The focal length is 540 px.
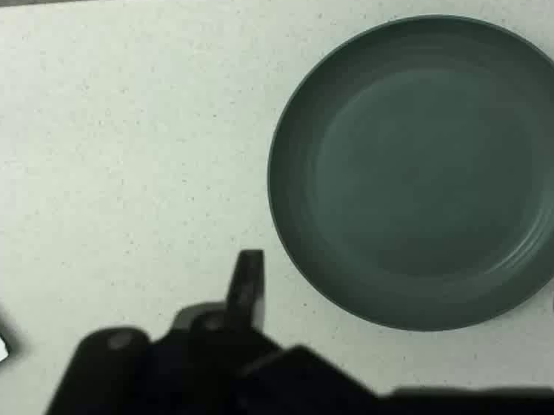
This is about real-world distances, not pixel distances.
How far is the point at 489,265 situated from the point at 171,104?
307 mm

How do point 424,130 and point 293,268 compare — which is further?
point 293,268

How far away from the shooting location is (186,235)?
50.0 centimetres

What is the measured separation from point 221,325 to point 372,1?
36.9 centimetres

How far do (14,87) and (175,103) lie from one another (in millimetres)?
146

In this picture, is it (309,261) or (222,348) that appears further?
(309,261)

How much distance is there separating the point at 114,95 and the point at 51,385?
0.31 meters

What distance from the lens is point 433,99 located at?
43.3cm

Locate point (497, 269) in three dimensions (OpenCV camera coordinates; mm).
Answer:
(189, 53, 457)

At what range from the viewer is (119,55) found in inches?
18.27

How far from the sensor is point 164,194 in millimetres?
493

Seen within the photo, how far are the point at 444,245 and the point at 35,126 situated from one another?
375mm

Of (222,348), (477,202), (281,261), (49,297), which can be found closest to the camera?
(222,348)

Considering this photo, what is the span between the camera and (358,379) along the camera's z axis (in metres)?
0.52

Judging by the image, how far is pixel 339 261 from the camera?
478 millimetres

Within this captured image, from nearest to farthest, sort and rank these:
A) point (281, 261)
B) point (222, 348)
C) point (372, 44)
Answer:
1. point (222, 348)
2. point (372, 44)
3. point (281, 261)

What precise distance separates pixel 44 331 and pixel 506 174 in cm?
45.8

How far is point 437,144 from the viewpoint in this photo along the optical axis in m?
0.44

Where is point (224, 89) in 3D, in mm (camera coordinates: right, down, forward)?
(-44, -100, 459)

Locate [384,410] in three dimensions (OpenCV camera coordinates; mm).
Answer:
(16, 31, 83)

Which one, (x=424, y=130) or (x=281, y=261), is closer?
(x=424, y=130)

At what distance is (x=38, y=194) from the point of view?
0.51 m

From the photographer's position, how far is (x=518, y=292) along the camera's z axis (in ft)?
1.46
